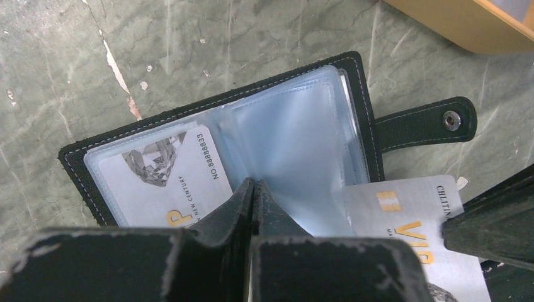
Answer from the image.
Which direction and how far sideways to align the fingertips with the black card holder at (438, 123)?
Right: 8.9 centimetres
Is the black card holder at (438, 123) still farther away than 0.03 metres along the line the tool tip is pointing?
No
